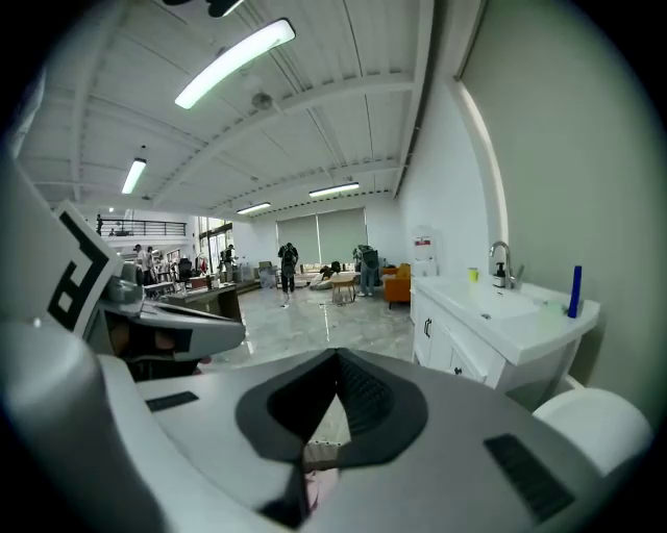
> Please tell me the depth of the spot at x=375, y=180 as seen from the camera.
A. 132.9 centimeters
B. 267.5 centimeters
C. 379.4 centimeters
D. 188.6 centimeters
C
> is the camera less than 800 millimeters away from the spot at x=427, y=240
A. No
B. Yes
A
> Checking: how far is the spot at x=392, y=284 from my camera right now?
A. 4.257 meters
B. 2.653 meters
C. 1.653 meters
B
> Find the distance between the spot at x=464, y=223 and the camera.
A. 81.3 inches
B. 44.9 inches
B
